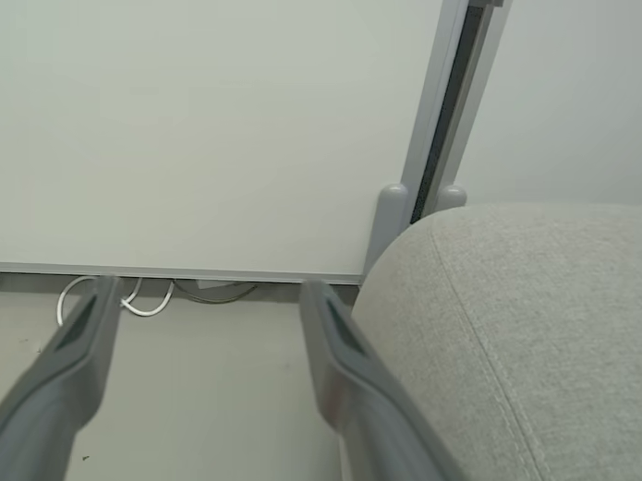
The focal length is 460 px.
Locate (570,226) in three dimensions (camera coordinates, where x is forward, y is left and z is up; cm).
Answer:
(37.5, -17.8, 0.9)

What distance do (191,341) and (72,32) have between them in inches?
18.38

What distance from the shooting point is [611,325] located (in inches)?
10.74

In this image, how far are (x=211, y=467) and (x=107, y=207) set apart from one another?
401mm

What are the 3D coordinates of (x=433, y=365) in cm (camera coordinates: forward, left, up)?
(29.4, -6.7, -7.7)

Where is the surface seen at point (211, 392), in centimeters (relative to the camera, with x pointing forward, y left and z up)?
(61.6, 15.2, -21.7)

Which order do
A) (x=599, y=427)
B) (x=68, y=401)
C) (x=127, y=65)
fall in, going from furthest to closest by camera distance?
(x=127, y=65) > (x=599, y=427) > (x=68, y=401)

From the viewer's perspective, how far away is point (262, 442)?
1.848ft

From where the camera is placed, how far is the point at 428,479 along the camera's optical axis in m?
0.064

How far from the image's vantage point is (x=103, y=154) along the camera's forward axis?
59.8cm

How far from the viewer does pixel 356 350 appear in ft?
0.276

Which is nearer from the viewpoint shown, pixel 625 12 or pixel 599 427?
pixel 599 427

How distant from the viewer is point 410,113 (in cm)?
63.4

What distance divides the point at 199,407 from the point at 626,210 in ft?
1.664

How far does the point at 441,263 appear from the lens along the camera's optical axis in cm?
35.6

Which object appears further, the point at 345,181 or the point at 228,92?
the point at 345,181

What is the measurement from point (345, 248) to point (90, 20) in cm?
47.6

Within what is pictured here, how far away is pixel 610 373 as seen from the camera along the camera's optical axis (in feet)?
0.803

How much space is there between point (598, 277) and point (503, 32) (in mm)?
393

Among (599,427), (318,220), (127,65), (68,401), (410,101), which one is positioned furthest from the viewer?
(318,220)

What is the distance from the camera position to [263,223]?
69.2 centimetres

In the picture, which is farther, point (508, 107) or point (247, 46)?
point (508, 107)

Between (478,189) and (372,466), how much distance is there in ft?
2.246
